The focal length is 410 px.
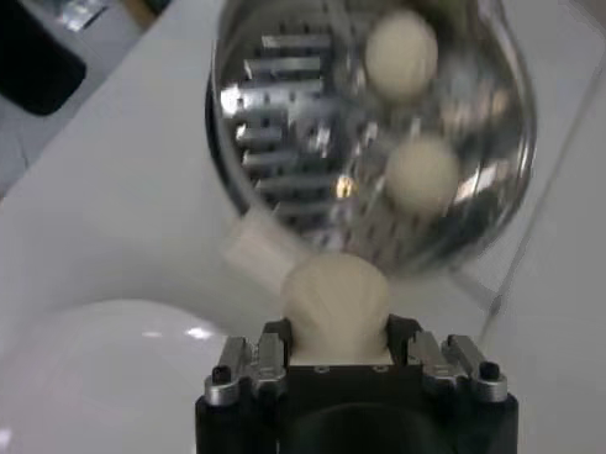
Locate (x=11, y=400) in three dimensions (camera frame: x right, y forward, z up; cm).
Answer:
(-29.1, 41.4, -17.4)

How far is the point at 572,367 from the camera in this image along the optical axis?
0.591m

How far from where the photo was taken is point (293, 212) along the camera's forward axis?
370 mm

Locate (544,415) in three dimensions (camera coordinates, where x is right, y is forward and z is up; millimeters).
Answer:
(355, 568, -275)

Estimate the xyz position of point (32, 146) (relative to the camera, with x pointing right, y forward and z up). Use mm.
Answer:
(-581, 902, 174)

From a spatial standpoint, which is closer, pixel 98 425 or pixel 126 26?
pixel 98 425

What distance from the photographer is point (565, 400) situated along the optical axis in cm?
58.1

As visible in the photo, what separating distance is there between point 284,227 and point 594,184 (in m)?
0.602

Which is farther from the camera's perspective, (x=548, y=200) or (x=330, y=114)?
(x=548, y=200)

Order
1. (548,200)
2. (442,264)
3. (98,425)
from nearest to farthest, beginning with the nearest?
(442,264) → (98,425) → (548,200)

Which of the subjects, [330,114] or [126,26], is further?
[126,26]

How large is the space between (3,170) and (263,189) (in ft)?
2.624

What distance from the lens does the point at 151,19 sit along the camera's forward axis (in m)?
1.244

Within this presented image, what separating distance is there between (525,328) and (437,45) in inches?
16.51

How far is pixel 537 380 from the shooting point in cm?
57.3

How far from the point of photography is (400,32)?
38.0 centimetres

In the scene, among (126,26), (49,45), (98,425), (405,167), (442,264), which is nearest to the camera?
(442,264)

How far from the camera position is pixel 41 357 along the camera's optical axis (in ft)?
1.385

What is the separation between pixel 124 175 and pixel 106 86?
0.358 ft

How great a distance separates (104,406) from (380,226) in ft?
1.146

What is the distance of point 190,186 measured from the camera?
49.6 centimetres

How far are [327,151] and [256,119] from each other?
7.2cm

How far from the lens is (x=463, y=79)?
438 mm
